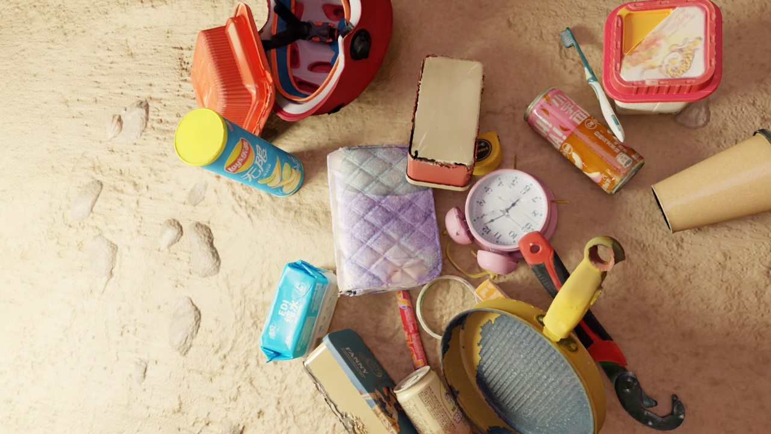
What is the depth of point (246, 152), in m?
0.711
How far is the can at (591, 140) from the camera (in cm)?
68.4
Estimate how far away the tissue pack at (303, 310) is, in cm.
75.3
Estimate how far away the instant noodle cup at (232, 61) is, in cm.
79.8
